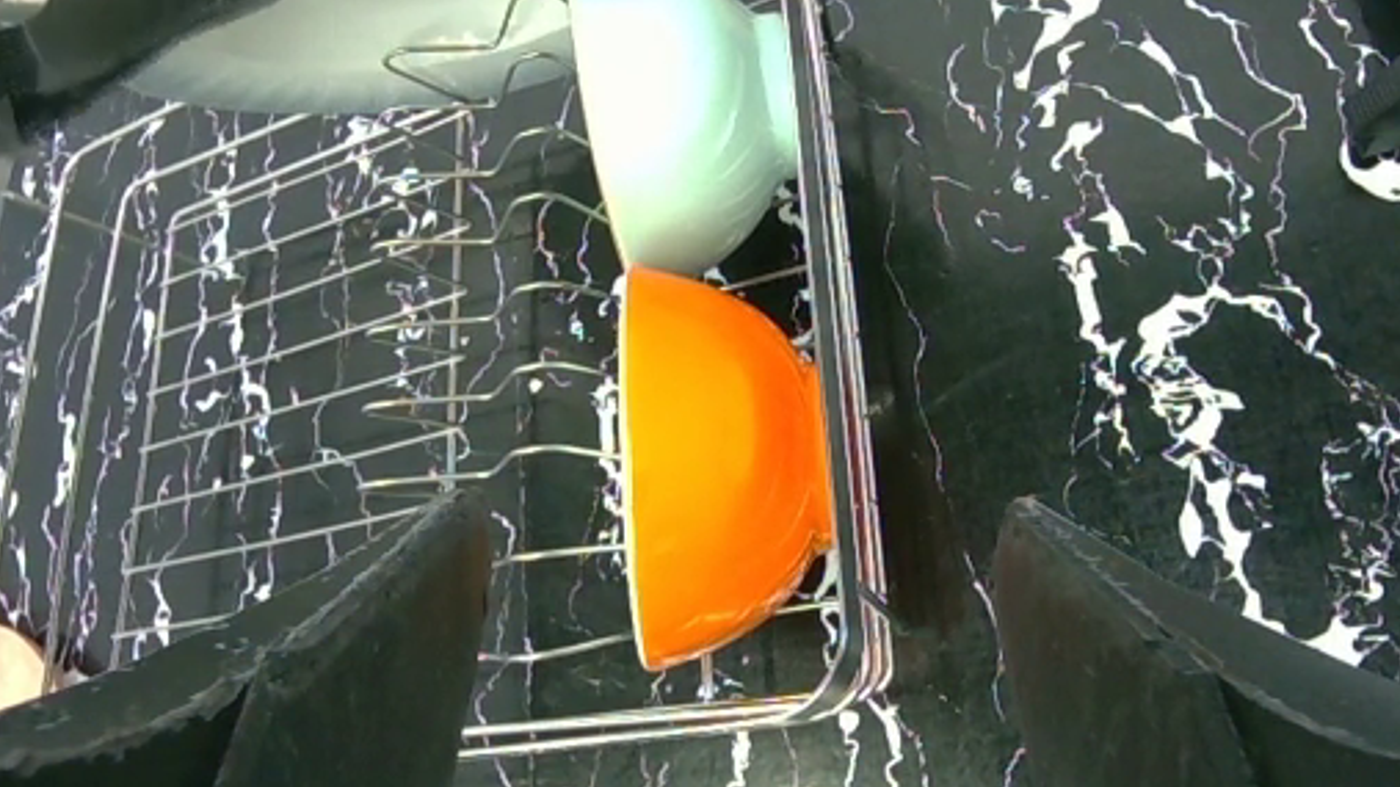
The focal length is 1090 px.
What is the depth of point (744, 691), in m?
0.377
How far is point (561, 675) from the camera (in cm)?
41.1
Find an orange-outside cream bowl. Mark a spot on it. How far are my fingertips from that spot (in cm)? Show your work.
Where the fingertips would meet: at (729, 525), depth ~ 14.9 cm
Orange-outside cream bowl: at (722, 407), depth ~ 28.3 cm
Ahead = object depth - fingertip depth = 28.3 - 14.9 = 13.4 cm
Right of the fingertips ~ -0.4 cm
Down from the fingertips ~ -1.3 cm
Distance = sqrt(ahead**2 + right**2 + down**2) = sqrt(13.4**2 + (-0.4)**2 + (-1.3)**2) = 13.5 cm
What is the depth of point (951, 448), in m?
0.372
